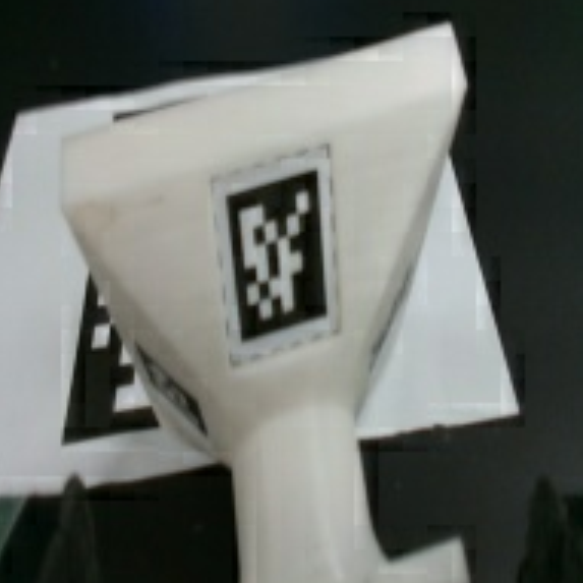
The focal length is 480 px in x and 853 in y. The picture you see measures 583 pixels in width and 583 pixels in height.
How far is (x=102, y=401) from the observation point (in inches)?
6.97

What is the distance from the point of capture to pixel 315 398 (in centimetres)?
11.3

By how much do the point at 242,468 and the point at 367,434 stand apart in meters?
0.063

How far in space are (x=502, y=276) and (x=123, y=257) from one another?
0.479ft

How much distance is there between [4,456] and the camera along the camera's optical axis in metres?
0.171

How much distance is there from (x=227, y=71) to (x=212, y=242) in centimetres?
16.5

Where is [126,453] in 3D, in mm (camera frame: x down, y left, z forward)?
(32, 57, 168)

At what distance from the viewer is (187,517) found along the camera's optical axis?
158mm

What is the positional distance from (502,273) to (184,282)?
135 mm

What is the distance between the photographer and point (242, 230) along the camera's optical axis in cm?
10.2

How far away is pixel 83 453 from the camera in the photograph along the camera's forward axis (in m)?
0.169

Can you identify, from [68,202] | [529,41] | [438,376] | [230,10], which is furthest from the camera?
[230,10]

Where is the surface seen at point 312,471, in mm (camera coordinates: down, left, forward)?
(23, -5, 109)

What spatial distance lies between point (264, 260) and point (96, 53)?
208mm

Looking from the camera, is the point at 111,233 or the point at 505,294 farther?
the point at 505,294

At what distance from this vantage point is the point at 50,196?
0.733 ft

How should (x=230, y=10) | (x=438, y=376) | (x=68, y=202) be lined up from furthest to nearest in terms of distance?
(x=230, y=10)
(x=438, y=376)
(x=68, y=202)

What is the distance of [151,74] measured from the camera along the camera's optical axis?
25.8 cm

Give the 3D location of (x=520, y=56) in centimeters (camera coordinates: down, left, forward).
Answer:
(-6.6, -11.4, 24.2)

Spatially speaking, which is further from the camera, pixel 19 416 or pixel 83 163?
pixel 19 416

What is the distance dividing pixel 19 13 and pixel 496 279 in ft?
0.928

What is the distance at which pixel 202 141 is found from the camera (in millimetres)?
99

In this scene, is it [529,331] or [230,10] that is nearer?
[529,331]
